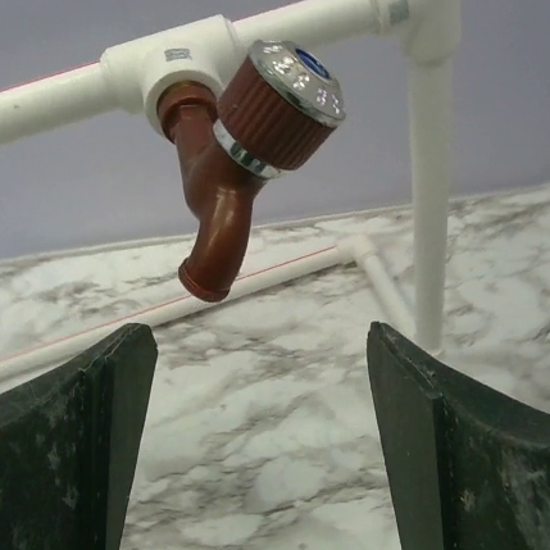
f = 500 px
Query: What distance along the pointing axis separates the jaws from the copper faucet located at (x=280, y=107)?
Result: around 56 mm
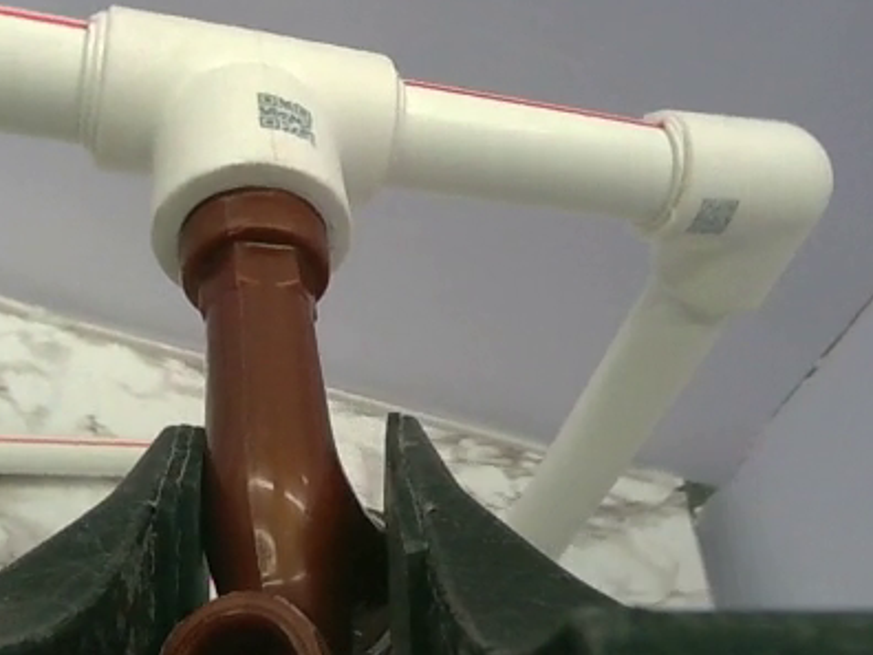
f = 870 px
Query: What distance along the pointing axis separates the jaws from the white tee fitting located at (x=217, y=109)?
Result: around 51 mm
